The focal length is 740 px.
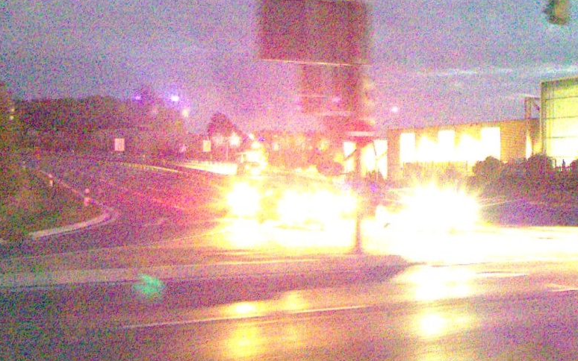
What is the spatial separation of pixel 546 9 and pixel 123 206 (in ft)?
90.1

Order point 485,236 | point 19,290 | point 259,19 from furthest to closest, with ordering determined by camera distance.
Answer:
point 485,236
point 259,19
point 19,290

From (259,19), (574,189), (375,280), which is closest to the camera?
(375,280)

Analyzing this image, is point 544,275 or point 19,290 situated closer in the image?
point 19,290

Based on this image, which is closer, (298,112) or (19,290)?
(19,290)

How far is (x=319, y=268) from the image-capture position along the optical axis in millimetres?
13194

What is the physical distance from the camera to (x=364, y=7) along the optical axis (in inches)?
586

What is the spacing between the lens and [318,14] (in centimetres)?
1482

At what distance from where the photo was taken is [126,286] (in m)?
10.8

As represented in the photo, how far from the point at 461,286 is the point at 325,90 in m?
5.56

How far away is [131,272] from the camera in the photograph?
1166 cm

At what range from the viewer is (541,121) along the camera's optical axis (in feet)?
249

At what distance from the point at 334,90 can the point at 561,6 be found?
6177mm

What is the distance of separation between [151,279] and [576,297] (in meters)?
6.13

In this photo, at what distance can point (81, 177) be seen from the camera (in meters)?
67.8

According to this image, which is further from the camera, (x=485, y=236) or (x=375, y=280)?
(x=485, y=236)

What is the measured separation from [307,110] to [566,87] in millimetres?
65221

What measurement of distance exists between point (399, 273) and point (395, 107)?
3.86 metres

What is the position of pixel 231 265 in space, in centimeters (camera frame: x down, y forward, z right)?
(137, 1256, -95)

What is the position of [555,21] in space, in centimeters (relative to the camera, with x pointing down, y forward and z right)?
(-360, 1697, 628)

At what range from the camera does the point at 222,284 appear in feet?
37.3

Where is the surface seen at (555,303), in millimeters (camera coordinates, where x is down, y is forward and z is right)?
(1465, 9000, 3294)

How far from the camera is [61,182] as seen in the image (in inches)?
2416
